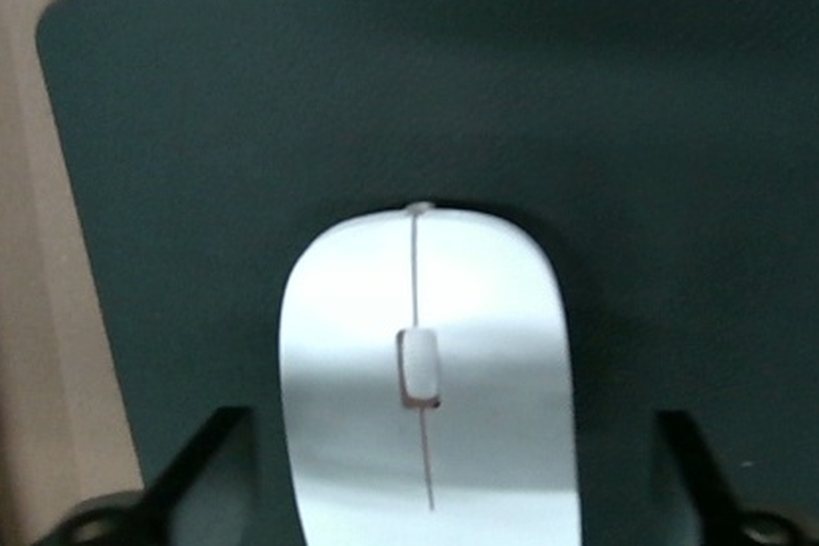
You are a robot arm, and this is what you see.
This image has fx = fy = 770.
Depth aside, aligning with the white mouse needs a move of 0.4 centimetres left and 2.4 centimetres up.
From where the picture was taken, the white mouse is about 14.6 centimetres away.
